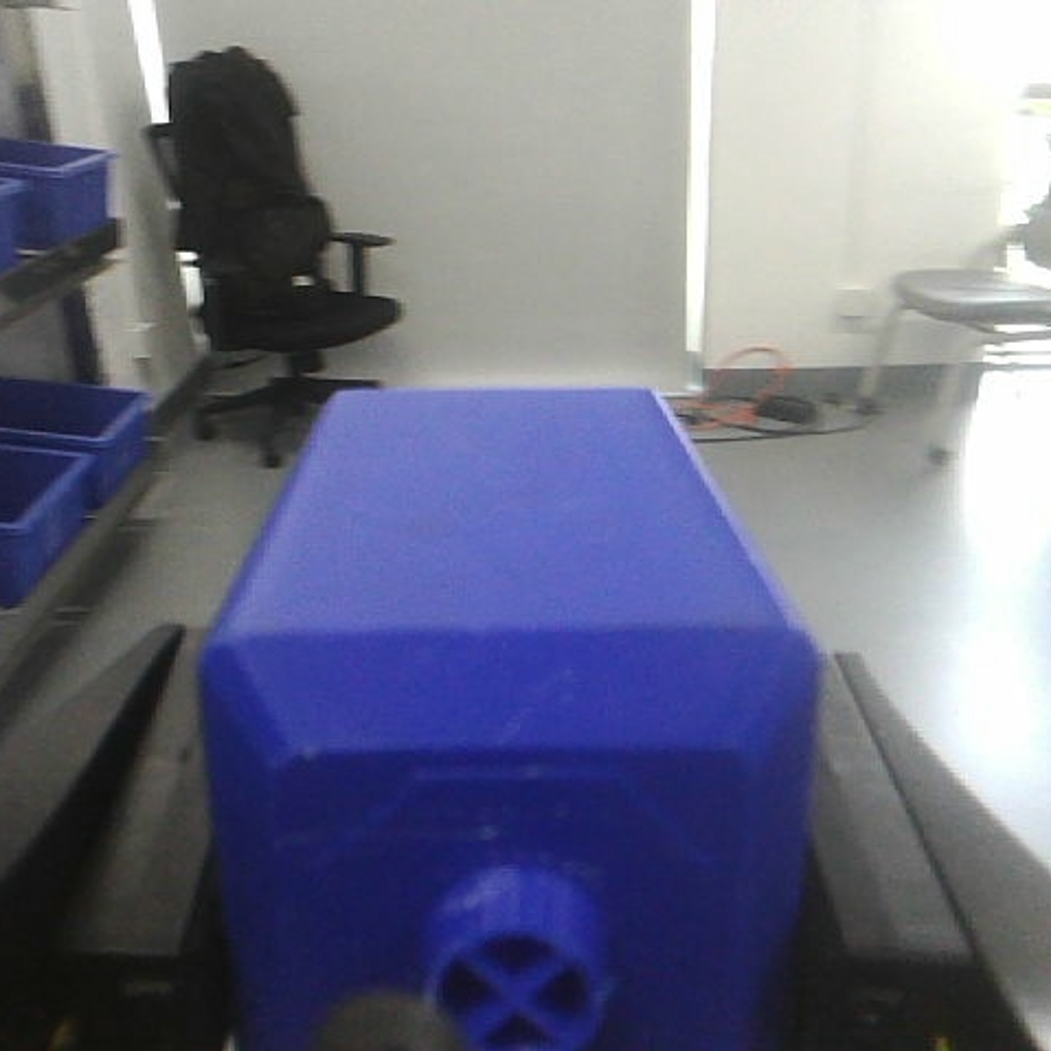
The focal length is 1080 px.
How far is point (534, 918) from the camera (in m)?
0.07
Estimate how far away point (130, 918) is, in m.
0.08
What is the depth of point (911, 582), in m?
2.32
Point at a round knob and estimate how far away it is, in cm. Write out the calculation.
Position in the image: (507, 988)
Endpoints: (428, 959), (604, 959)
Apparent size = 604 - 428 = 176 px
True size: about 1.2 cm
Distance = focal length * true size / apparent size = 1080 * 1.2 / 176 = 7.4 cm
